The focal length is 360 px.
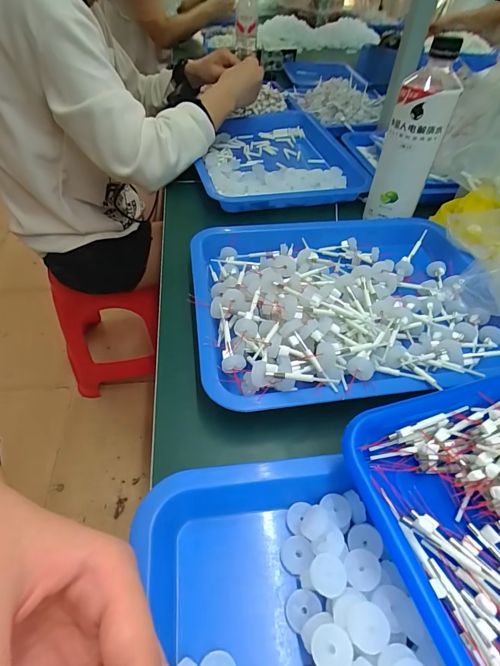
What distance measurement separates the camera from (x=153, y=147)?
54.4 centimetres

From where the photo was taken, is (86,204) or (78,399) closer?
(86,204)

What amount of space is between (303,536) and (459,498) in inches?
3.93

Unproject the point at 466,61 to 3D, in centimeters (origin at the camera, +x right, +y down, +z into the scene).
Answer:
(47.3, -59.3, 78.2)

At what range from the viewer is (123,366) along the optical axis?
1111 millimetres

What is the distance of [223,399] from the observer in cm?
28.4

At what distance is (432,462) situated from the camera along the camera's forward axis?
231 millimetres

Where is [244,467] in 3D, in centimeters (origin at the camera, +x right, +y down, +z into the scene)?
(-0.4, 9.1, 24.4)

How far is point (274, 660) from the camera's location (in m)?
0.200

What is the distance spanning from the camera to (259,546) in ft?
0.781

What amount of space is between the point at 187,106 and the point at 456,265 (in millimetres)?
473

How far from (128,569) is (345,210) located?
0.563 meters

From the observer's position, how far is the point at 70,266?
0.797 meters

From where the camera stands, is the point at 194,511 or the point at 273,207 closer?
the point at 194,511

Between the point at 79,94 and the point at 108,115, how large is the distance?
60 mm

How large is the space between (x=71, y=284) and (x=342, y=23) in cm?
150.3

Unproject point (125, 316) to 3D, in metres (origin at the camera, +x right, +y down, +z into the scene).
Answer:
(-0.485, -0.065, 1.397)

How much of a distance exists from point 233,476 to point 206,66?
83.7 centimetres

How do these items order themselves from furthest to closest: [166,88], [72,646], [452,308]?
[166,88], [452,308], [72,646]

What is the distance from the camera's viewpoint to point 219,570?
0.230 meters

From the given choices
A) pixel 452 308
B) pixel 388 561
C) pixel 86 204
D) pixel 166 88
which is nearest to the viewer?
pixel 388 561

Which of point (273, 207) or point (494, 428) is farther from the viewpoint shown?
point (273, 207)

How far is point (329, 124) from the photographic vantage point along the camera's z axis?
75.7cm
